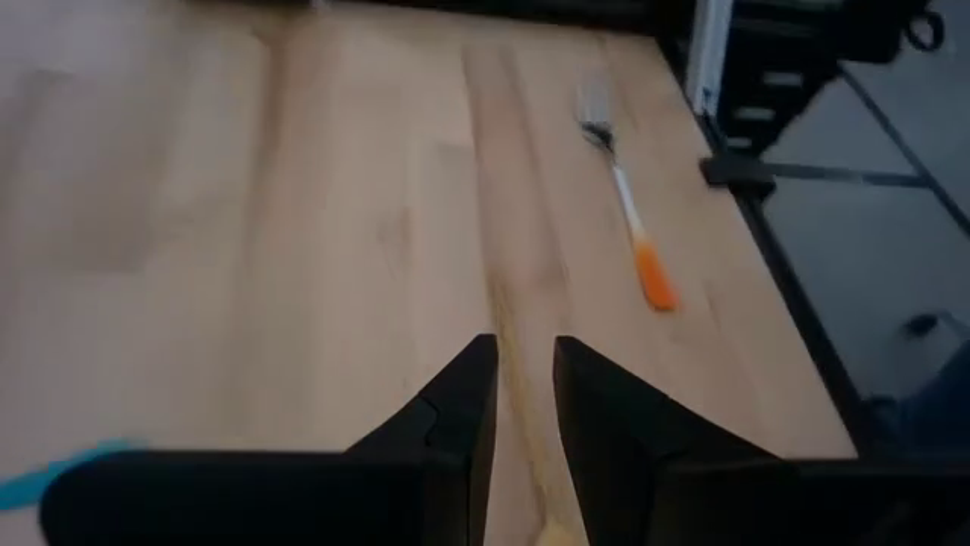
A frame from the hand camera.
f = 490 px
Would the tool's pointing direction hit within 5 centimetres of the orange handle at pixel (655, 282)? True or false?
false
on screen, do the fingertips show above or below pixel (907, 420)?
The fingertips appear above pixel (907, 420) in the 2D image.
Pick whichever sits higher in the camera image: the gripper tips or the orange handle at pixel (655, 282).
In the camera image, the orange handle at pixel (655, 282) appears higher than the gripper tips.
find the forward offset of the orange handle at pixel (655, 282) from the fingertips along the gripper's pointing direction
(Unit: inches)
7.4 inches along the approach axis.
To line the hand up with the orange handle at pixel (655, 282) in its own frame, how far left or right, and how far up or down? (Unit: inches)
The gripper should go 3.6 inches to the right and 2.0 inches down.
